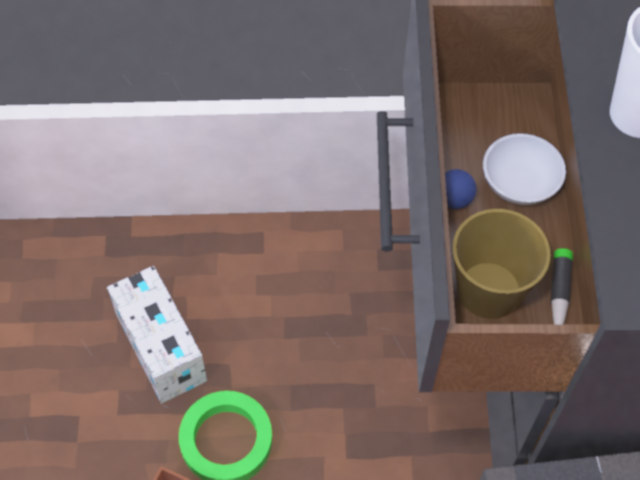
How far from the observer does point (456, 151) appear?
1.134 meters

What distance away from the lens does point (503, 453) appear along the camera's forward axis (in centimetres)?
123.2

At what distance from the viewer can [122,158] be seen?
1.374 meters

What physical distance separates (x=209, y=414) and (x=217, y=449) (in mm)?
44

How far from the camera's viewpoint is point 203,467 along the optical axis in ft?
4.228

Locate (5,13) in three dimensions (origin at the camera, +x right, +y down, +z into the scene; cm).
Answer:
(-70.7, -50.9, 246.3)

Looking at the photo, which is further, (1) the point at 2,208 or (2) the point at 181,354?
(1) the point at 2,208

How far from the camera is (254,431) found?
1337 mm

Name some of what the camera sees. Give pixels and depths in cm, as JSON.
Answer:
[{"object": "ball", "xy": [459, 188], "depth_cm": 106.6}, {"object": "bowl", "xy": [523, 169], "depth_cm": 111.8}]

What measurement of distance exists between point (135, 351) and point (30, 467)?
187 millimetres

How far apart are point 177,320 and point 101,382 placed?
13.6 cm

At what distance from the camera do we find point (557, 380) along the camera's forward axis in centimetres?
98.1

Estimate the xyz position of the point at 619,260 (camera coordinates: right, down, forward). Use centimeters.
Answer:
(24.2, 1.7, 88.5)

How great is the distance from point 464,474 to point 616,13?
58.2 cm

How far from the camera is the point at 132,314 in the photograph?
4.352 feet

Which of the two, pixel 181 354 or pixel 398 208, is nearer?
pixel 181 354

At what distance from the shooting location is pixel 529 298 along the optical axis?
41.26 inches

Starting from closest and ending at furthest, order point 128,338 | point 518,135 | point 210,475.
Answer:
point 518,135 → point 210,475 → point 128,338
